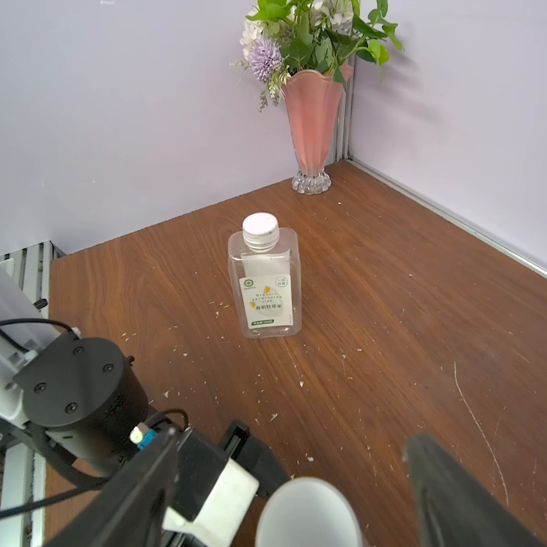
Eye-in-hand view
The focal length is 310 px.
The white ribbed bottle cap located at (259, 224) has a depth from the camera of 340 mm.
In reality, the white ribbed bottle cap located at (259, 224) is 40 mm wide.
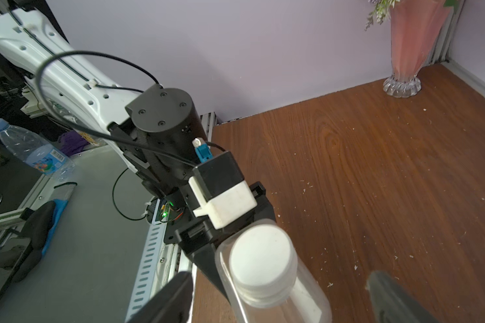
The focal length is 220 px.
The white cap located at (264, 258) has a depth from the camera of 122 mm.
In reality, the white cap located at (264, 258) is 36 mm wide.
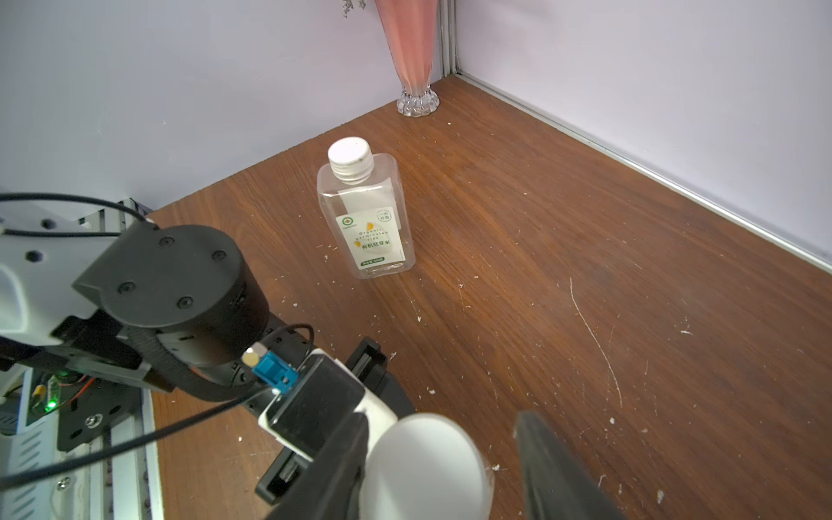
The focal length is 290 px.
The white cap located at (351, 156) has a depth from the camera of 269 mm.
